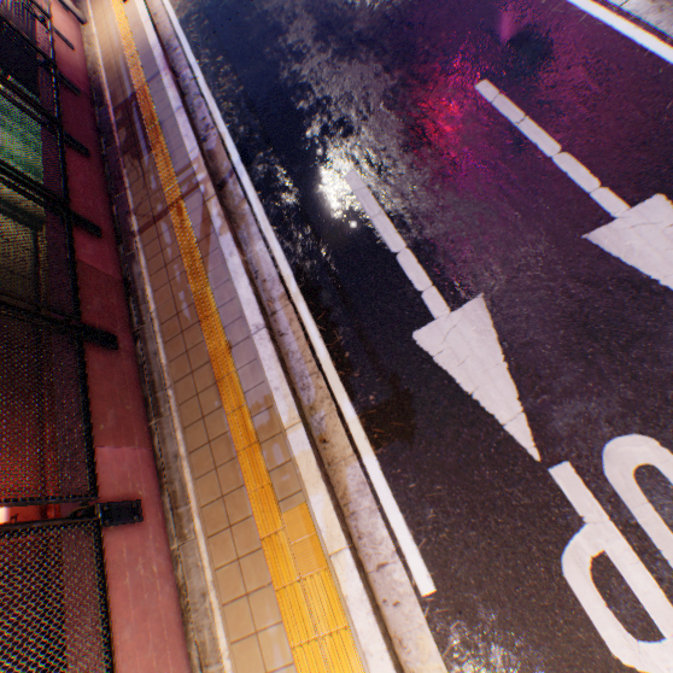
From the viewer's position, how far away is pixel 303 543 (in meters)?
4.13

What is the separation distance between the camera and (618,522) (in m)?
3.44

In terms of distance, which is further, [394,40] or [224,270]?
[394,40]

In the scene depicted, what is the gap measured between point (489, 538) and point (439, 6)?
7.46 m

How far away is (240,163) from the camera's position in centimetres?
665

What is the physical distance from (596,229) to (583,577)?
10.9 ft

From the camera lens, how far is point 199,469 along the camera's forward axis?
487cm

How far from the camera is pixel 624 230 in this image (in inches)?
160

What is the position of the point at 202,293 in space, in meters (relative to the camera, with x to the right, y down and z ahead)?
(-2.05, -0.66, 5.76)

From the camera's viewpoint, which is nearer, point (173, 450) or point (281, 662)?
point (281, 662)

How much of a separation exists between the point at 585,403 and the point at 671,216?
2.09 meters

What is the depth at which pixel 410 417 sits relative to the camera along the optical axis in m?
4.31

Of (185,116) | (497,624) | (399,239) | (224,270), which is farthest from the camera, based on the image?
(185,116)

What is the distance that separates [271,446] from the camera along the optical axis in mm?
4594

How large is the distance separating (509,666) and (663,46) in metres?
6.64

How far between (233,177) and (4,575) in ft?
46.0

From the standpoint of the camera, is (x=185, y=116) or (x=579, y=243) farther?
(x=185, y=116)

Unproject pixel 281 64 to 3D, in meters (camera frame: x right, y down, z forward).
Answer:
(-1.04, -5.14, 7.06)

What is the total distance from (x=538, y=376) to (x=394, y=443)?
162cm

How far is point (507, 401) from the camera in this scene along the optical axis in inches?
158

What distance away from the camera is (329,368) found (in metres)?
4.85

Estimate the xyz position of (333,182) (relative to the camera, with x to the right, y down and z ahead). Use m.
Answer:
(-0.05, -2.32, 5.73)

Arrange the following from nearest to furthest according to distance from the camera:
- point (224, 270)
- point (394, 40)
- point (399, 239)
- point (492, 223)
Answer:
point (492, 223) → point (399, 239) → point (224, 270) → point (394, 40)
